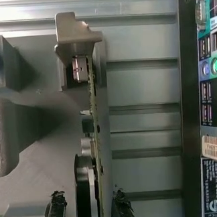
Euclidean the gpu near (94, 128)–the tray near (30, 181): 4.2 in
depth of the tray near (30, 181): 8.8 in
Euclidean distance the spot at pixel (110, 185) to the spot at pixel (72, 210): 1.6 in
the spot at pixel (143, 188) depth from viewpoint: 9.5 in
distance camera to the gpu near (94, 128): 6.1 in
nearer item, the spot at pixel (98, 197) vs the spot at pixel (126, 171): The spot at pixel (98, 197)
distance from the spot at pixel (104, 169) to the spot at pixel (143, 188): 1.6 in
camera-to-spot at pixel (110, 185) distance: 9.3 in
